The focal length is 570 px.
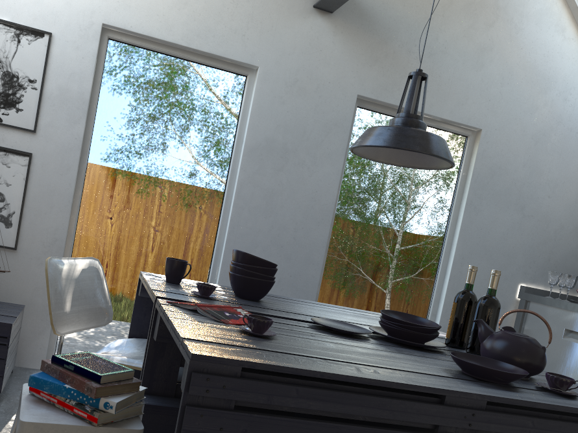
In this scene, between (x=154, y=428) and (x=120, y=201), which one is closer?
(x=154, y=428)

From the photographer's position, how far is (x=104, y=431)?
145 cm

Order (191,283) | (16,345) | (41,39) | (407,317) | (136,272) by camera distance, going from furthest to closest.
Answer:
1. (136,272)
2. (41,39)
3. (16,345)
4. (191,283)
5. (407,317)

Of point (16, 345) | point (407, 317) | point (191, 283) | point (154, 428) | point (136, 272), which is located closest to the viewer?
point (154, 428)

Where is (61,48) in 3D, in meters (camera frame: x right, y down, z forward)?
(-1.32, -0.98, 3.31)

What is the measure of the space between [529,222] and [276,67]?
2195 millimetres

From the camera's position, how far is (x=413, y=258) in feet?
13.7

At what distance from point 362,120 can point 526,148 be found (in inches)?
50.1

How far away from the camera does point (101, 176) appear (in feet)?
11.4

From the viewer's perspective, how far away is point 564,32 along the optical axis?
175 inches

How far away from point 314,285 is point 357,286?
1.20 ft

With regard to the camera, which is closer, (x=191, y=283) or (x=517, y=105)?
(x=191, y=283)

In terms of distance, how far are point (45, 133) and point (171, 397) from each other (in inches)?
78.4

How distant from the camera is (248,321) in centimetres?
170

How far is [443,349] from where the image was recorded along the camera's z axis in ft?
7.44

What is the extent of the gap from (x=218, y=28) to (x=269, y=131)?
2.28 ft

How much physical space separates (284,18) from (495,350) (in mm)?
2570

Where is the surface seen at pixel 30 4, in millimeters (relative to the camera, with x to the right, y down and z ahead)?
(-1469, -1216, 3248)

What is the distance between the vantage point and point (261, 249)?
374 cm

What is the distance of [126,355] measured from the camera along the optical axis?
238 cm

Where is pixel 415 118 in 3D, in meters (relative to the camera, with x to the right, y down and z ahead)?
(0.51, -0.39, 2.40)

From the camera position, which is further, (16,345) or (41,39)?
(41,39)

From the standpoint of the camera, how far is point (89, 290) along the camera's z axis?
2.59m
